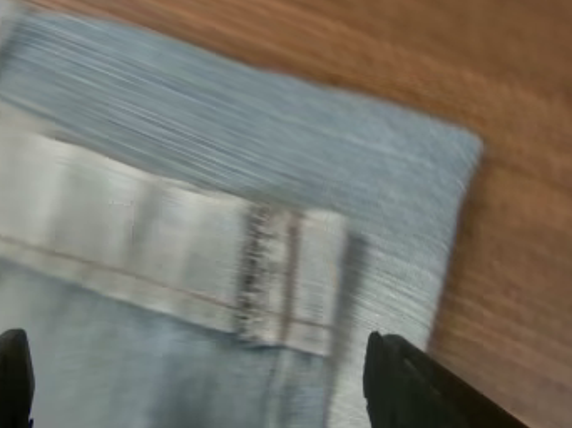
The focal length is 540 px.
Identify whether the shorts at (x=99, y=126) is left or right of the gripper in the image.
left
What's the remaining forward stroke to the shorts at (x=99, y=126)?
9.2 centimetres
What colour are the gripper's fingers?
The gripper's fingers are black.
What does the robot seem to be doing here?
It seems to be handling or folding a piece of denim clothing.
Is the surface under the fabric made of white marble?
No, it looks like brown wood.
